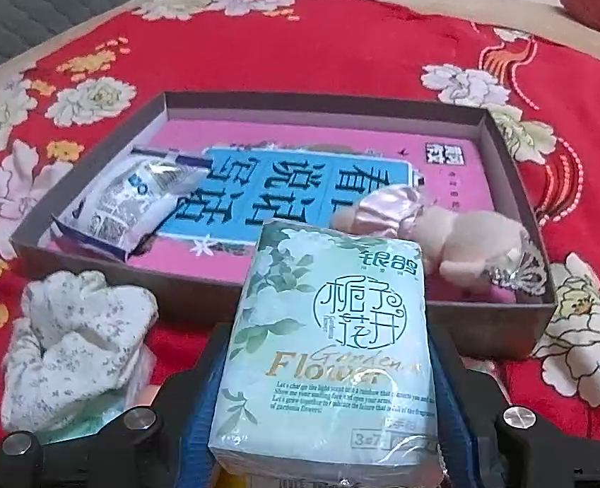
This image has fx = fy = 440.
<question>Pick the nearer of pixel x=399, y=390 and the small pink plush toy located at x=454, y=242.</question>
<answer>pixel x=399, y=390</answer>
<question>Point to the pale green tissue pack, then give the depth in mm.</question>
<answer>x=333, y=351, 101 millimetres</answer>
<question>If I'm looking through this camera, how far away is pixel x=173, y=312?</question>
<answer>~214 millimetres</answer>
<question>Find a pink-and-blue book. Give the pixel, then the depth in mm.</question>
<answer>x=285, y=175, 315 millimetres</answer>
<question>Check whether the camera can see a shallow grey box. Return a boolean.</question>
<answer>true</answer>
